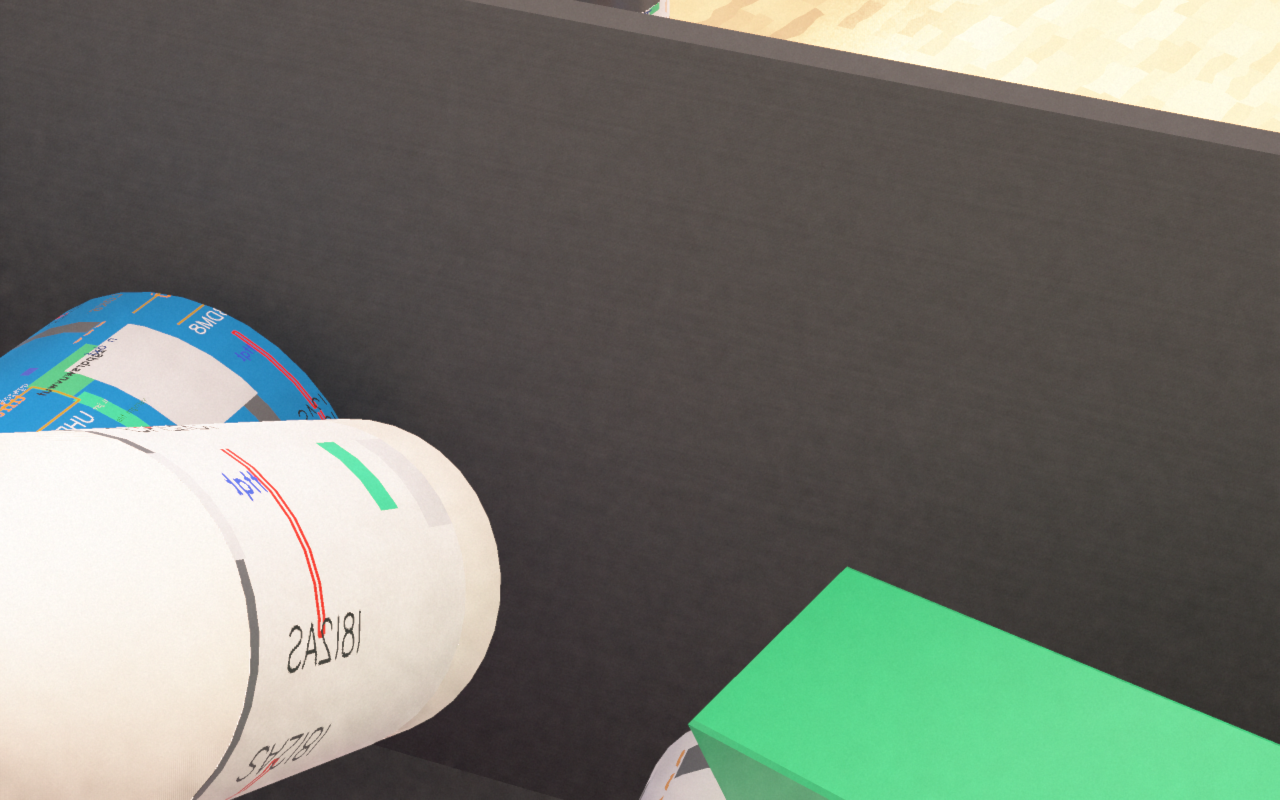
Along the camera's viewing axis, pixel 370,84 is 373 millimeters out.
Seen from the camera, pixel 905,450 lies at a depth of 386 millimeters.
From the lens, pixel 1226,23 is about 1928 millimeters away.
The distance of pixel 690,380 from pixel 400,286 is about 61 millimeters.
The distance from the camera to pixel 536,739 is 483 millimeters.
